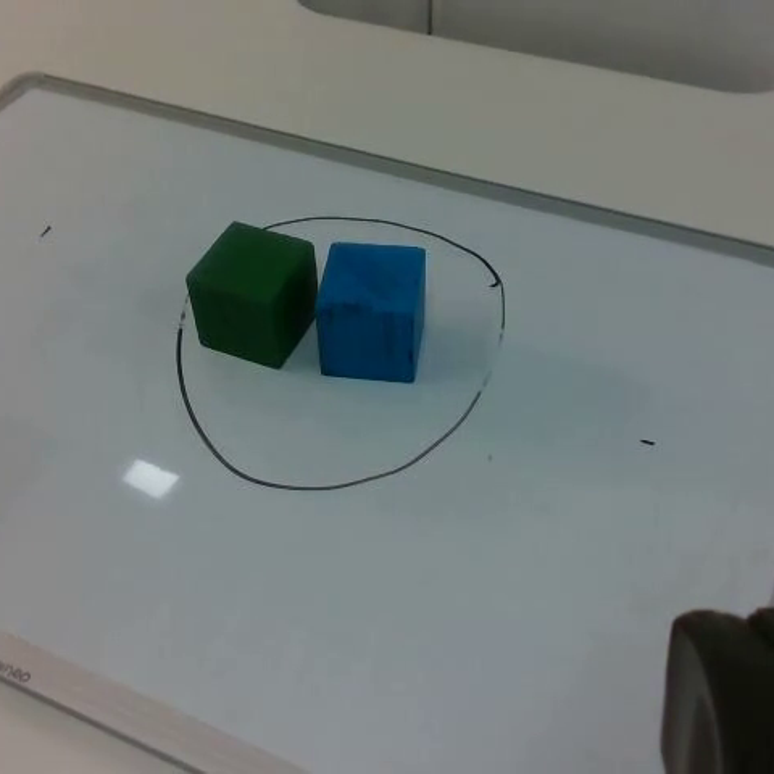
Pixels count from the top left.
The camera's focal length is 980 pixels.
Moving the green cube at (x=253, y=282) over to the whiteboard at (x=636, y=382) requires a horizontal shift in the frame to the right.
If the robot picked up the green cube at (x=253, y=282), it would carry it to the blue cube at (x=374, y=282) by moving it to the right in the frame.
